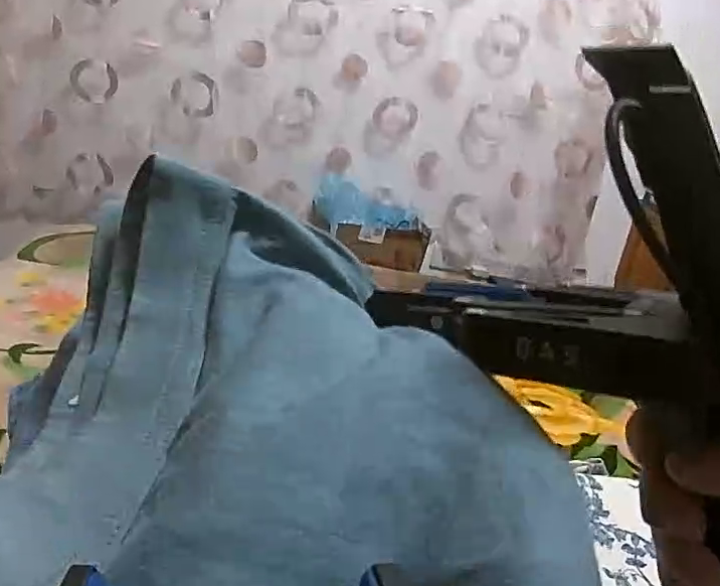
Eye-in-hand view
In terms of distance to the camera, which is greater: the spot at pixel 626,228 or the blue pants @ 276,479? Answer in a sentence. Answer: Between the blue pants @ 276,479 and the spot at pixel 626,228, the one that lies farther from the camera is the spot at pixel 626,228.
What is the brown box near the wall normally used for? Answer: Storing or carrying things
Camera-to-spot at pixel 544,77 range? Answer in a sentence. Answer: The spot at pixel 544,77 appears at a camera distance of 189.5 cm.
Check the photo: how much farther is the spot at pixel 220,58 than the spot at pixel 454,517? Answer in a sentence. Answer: How much farther the spot at pixel 220,58 is than the spot at pixel 454,517 from the camera: 163.7 cm.
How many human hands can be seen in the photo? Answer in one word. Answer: One
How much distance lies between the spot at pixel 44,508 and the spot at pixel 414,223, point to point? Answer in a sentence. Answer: The segment joining the spot at pixel 44,508 and the spot at pixel 414,223 has a length of 184.7 cm.
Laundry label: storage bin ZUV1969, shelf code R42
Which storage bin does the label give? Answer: ZUV1969
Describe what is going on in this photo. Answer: A blue garment with a wide waistband is bunched up in the foreground, beside a black device with a cable and a hand at the right edge. Floral fabric lies beneath and around them. Behind is a wall with a pattern of rings and dots, with a brown box and some blue plastic in front of it.
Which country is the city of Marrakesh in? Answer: Morocco
